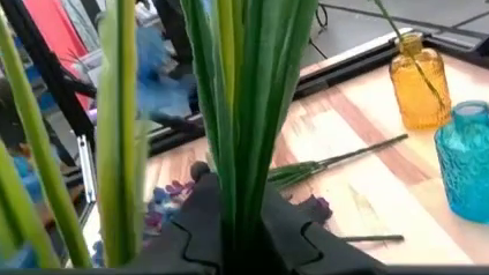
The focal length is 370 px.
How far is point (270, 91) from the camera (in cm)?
8.1
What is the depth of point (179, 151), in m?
0.81
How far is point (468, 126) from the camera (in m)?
0.34
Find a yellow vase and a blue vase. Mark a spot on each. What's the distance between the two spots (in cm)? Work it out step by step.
Yellow vase: at (426, 111), depth ≈ 50.8 cm
Blue vase: at (478, 141), depth ≈ 32.8 cm
Offset in the image plane ≈ 7.5 cm
Depth offset = 50.8 - 32.8 = 18.0 cm
Straight-line distance = √(offset in the image plane² + depth offset²) = √(7.5² + 18.0²) = 19.5 cm
